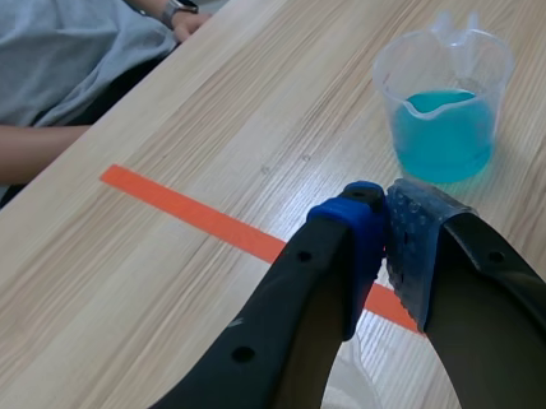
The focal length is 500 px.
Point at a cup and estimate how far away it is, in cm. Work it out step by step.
Pixel: (442, 75)
Endpoints: (430, 27), (474, 173)
Size in the image = sqrt((474 - 430)^2 + (173 - 27)^2) = 152 px
True size ≈ 11.2 cm
Depth = focal length * true size / size in the image = 500 * 11.2 / 152 = 36.8 cm
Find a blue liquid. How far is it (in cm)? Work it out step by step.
Pixel: (445, 147)
Endpoints: (393, 135), (493, 135)
Size in the image = 493 - 393 = 100 px
True size ≈ 6.9 cm
Depth = focal length * true size / size in the image = 500 * 6.9 / 100 = 34.5 cm
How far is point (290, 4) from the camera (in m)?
0.578
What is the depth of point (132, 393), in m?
0.319
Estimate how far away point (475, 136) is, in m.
0.339
